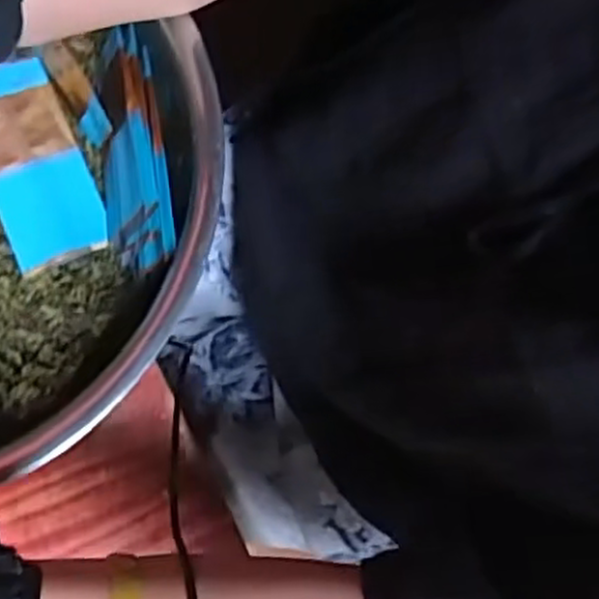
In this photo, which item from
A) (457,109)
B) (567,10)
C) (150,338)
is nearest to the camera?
(567,10)

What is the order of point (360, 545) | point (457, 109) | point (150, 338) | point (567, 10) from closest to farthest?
1. point (567, 10)
2. point (457, 109)
3. point (150, 338)
4. point (360, 545)

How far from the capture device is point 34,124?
41.5 centimetres

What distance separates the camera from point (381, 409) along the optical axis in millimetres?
395

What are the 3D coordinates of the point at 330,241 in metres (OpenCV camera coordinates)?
(0.017, -0.034, 0.438)

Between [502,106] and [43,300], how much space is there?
25.0 cm

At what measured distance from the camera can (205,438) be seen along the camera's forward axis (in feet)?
1.747

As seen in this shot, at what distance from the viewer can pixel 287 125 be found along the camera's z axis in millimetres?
454

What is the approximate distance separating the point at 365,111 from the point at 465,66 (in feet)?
0.251

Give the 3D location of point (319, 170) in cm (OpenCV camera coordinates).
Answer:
(1.1, -7.5, 43.6)

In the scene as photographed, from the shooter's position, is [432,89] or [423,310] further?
[423,310]

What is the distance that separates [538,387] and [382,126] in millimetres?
146

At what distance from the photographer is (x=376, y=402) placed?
39.9 centimetres

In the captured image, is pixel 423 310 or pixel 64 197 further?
pixel 64 197

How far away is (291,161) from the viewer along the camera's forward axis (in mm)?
461

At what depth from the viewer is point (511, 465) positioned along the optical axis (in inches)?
12.04

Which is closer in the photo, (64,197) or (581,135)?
(581,135)

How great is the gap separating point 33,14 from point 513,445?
27.6cm

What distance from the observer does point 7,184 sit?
0.402 meters

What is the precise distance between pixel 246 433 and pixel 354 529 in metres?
0.094

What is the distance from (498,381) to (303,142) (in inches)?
7.69

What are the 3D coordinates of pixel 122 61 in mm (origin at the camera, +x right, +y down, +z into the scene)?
(-100, -134, 410)

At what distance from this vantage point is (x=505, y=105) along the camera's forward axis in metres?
0.302
